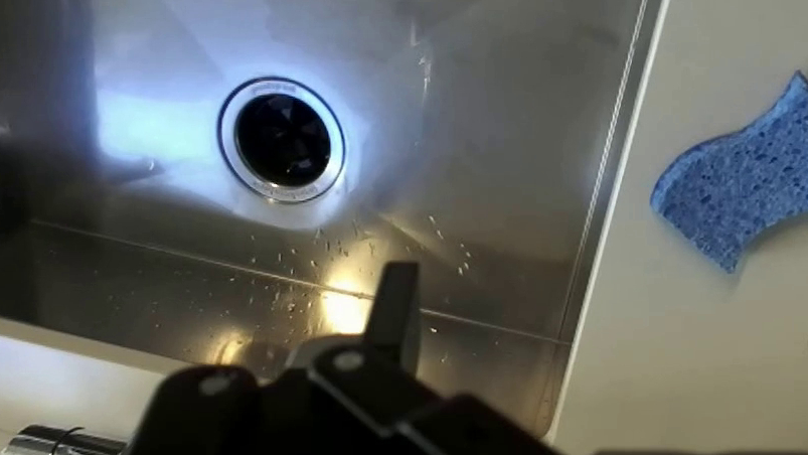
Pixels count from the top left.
width of the drain @ (277, 129) in scene: 11.6 centimeters
the drain @ (277, 129) depth (from camera): 66.1 centimeters
the blue sponge depth (from camera): 41.7 centimeters
